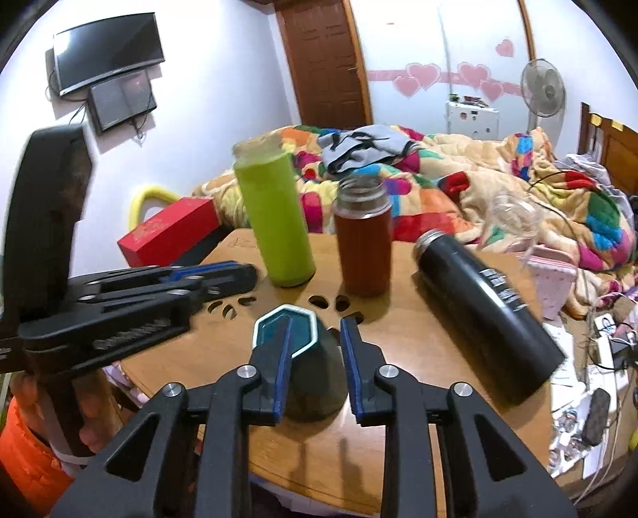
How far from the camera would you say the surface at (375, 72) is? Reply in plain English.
Estimated at 1.55 m.

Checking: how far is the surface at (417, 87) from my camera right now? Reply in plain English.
The surface at (417, 87) sits about 1.51 m away.

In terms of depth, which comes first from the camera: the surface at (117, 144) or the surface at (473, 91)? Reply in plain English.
That's the surface at (117, 144).

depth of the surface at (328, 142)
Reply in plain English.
0.84 m or so.

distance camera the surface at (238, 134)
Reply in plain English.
Roughly 1.82 m from the viewpoint.

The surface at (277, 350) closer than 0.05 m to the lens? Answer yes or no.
No

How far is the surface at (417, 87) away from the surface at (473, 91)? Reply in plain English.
I'd say 0.49 m.

